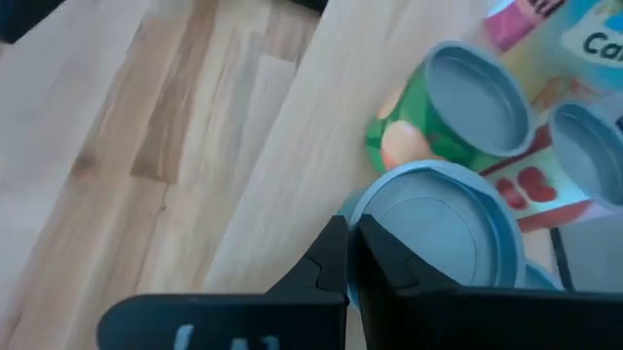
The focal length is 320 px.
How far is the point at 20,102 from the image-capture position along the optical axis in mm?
260

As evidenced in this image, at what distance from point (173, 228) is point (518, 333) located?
0.269m

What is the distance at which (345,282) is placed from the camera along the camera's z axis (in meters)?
0.063

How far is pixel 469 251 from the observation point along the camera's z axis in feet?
0.395

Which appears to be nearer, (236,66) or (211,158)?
(211,158)

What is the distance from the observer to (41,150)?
252 mm

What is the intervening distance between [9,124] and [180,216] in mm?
151

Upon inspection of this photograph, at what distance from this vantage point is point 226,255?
0.132 metres

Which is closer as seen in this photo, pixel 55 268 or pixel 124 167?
pixel 55 268

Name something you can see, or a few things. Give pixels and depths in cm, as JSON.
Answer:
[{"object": "pale-labelled can", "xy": [594, 44], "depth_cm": 18.1}]

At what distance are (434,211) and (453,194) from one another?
0.010 m

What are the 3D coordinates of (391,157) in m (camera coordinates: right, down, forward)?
(0.036, -0.010, 0.151)

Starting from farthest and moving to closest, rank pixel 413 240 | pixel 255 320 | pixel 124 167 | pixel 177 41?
pixel 177 41, pixel 124 167, pixel 413 240, pixel 255 320

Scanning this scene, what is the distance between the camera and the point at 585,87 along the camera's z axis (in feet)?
0.629

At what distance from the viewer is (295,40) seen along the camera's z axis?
1.258ft

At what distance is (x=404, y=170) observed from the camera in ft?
0.367

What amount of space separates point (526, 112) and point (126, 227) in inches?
11.02

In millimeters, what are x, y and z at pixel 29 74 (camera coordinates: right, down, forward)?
(-246, -89, 270)
